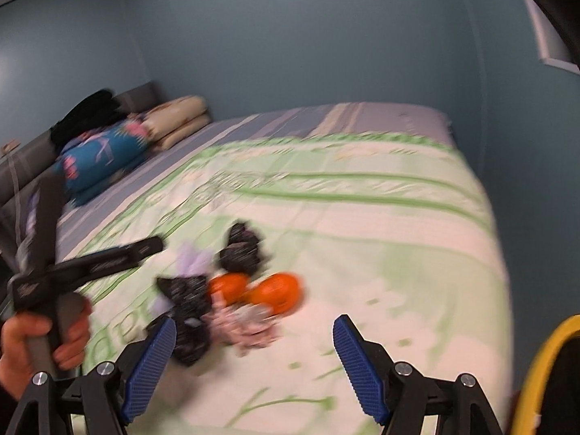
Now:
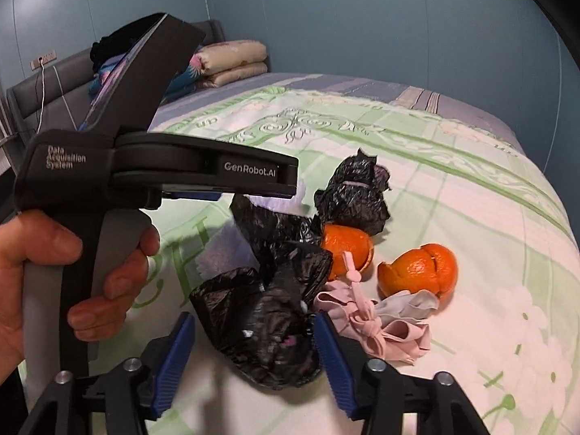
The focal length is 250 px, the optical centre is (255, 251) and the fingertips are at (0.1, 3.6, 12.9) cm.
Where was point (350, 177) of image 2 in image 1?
[230, 242]
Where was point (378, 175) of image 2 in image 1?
[247, 235]
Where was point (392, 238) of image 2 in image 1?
[269, 271]
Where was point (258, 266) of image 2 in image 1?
[174, 308]
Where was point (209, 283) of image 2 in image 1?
[151, 321]
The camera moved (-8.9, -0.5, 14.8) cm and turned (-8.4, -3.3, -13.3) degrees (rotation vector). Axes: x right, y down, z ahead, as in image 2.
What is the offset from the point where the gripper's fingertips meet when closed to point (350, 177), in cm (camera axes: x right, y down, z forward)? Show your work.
In image 1: (230, 242)
Lens distortion: too large to triangulate
Estimated depth ≈ 20.8 cm
Right of the camera ≈ 8.6 cm
Down from the camera ≈ -6.7 cm
Offset = (right, down, depth) - fingertips = (8.6, -6.7, 20.8) - (0.1, 3.6, 12.9) = (8.5, -10.3, 7.9) cm
Would the fingertips close on that exact spot? no
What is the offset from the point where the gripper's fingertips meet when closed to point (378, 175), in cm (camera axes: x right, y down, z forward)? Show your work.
In image 1: (247, 235)
Lens distortion: too large to triangulate
Estimated depth ≈ 20.0 cm
Right of the camera ≈ 11.1 cm
Down from the camera ≈ -6.9 cm
Offset = (right, down, depth) - fingertips = (11.1, -6.9, 20.0) - (0.1, 3.6, 12.9) = (11.0, -10.5, 7.1) cm
Would the fingertips close on that exact spot? no
